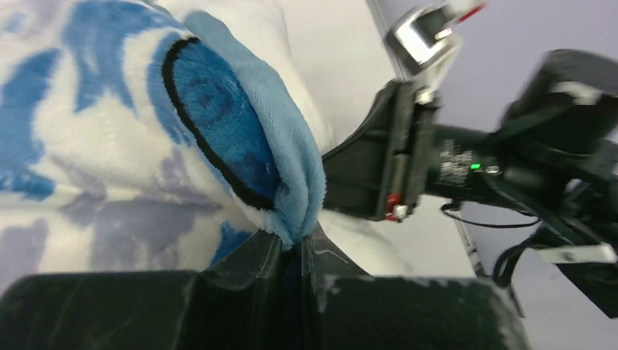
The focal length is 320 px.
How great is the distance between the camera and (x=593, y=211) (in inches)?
7.53

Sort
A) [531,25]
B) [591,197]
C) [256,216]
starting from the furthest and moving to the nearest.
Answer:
1. [531,25]
2. [591,197]
3. [256,216]

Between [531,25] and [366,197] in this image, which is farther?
[531,25]

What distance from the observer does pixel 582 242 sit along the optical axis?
0.616 feet

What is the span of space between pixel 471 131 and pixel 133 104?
218 millimetres

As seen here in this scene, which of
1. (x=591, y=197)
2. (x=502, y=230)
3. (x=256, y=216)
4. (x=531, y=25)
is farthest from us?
(x=502, y=230)

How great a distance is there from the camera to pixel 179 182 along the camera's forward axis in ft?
0.432

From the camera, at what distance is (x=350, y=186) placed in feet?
0.762

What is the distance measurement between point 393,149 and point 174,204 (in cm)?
14.5

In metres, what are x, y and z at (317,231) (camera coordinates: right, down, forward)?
(0.004, 0.018, 0.112)

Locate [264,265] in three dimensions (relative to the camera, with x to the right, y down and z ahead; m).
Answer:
(-0.011, 0.022, 0.081)

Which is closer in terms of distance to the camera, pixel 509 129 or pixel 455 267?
pixel 509 129

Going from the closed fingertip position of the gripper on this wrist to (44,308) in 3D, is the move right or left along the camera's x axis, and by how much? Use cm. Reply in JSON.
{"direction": "left", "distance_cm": 2.1}

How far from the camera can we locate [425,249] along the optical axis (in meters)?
0.577

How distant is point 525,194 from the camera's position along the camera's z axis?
0.715 feet

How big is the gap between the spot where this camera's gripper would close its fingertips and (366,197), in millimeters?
94

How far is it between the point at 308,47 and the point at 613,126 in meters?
0.442

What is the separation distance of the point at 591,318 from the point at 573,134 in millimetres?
567

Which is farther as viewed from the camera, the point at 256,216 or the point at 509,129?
the point at 509,129

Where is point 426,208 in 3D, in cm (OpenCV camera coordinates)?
(22.7, 5.7, 59.8)

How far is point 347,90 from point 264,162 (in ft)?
1.542

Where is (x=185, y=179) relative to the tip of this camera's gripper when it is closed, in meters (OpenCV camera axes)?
(-0.046, -0.017, -0.018)

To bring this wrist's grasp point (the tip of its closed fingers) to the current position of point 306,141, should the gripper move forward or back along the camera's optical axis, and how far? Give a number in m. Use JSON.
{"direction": "back", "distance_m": 0.033}

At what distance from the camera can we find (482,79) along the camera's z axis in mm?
573

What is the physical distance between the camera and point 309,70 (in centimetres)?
52.4

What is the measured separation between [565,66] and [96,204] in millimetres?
248

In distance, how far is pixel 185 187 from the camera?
0.132 meters
